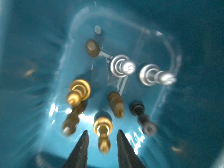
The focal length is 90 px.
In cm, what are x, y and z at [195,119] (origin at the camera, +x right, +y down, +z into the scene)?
(8.0, 3.1, 9.8)

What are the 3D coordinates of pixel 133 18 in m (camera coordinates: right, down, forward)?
(0.024, -0.071, 0.108)

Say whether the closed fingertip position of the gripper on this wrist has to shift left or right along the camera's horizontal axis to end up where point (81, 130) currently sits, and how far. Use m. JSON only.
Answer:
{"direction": "left", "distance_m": 0.034}

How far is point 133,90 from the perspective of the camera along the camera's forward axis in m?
0.127

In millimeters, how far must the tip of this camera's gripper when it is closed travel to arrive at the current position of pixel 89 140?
50

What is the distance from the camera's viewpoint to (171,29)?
0.350 feet

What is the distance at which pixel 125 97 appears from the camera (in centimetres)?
12.7

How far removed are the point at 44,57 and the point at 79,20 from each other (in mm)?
55

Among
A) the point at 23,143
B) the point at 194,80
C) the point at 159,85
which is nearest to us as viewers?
the point at 23,143

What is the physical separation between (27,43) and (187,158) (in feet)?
0.523

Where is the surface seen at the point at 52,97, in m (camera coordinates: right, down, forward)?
(-0.075, 0.016, 0.112)

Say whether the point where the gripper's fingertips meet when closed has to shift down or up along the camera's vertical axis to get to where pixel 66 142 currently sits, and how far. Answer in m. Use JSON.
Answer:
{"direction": "down", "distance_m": 0.026}

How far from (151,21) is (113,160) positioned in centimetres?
18.1

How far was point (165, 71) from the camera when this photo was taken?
3.64 inches

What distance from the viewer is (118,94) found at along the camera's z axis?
11.8 cm

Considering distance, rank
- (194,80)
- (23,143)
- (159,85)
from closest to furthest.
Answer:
1. (23,143)
2. (194,80)
3. (159,85)

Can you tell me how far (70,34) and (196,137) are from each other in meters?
0.158

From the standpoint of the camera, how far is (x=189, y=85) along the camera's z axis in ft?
0.370

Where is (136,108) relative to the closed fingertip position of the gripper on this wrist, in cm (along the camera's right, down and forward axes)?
(3.9, -2.0, 2.7)

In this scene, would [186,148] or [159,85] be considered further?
[159,85]

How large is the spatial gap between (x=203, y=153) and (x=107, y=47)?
0.127m

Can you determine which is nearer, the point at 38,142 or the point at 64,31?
the point at 64,31

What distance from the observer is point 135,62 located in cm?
12.0

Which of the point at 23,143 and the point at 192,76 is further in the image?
the point at 192,76

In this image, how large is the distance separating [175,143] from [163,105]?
4.2 cm

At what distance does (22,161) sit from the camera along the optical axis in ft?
0.313

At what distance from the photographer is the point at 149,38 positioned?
4.57 inches
